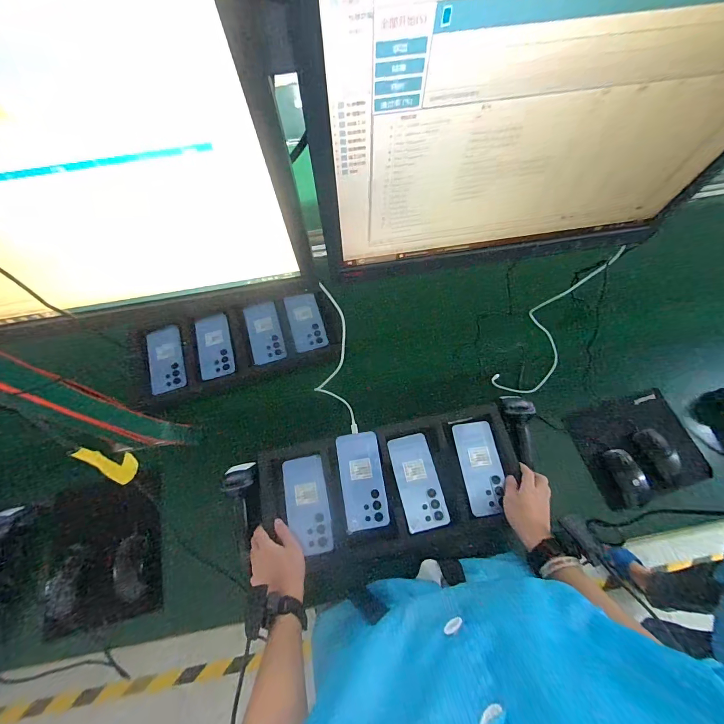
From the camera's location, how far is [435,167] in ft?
0.90

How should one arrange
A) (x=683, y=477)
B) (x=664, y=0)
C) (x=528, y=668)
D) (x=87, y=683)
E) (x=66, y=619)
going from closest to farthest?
(x=664, y=0) → (x=528, y=668) → (x=66, y=619) → (x=683, y=477) → (x=87, y=683)

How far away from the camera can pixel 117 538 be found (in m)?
0.65

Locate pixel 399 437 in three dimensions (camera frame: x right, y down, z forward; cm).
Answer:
(7.4, 14.9, 69.3)

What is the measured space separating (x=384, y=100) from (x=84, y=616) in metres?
0.88

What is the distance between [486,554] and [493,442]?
0.20 metres

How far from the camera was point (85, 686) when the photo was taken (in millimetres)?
1096

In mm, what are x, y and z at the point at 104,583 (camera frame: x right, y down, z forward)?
(-457, 392, 621)

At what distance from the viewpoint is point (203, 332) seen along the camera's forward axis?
2.743ft

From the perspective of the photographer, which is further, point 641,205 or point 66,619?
point 66,619

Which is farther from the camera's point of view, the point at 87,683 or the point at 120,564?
the point at 87,683

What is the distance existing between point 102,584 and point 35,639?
15.6cm

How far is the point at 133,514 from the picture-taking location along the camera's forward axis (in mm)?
673

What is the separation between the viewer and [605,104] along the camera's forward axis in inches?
9.73

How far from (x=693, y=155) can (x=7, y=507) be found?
1.09 m

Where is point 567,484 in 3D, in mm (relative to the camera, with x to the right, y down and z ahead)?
(427, 254, 729)

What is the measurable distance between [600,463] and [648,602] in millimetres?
871

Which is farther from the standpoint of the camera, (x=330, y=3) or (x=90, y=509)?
(x=90, y=509)

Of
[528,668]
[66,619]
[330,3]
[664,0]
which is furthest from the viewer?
[66,619]

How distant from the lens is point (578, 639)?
29.9cm

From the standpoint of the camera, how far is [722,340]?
69.0 cm

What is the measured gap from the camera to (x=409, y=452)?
685mm

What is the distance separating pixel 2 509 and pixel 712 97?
3.561 ft
